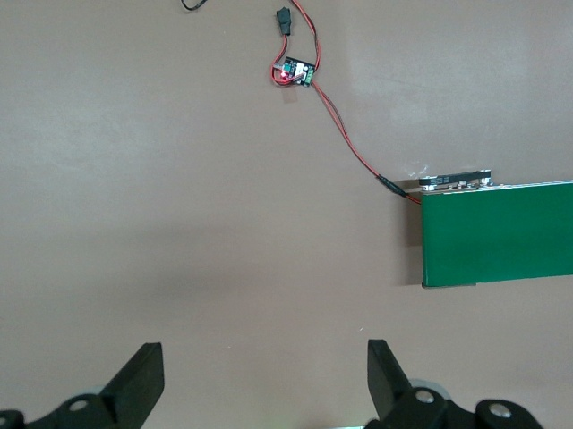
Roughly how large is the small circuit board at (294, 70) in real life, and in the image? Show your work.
Actual span ≈ 5.0 cm
Endpoints: (282, 67), (312, 76)
Span in pixels = √((312 − 282)² + (76 − 67)²) = 31 px
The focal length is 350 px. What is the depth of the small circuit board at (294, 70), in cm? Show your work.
Distance from the camera = focal length × actual span ÷ span in pixels = 350 × 5.0 ÷ 31 = 56.5 cm
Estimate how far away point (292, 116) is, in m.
0.575
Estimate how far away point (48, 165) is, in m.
0.596
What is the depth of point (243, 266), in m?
0.623
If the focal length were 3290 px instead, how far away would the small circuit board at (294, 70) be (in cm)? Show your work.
Distance from the camera = focal length × actual span ÷ span in pixels = 3290 × 5.0 ÷ 31 = 530.6 cm
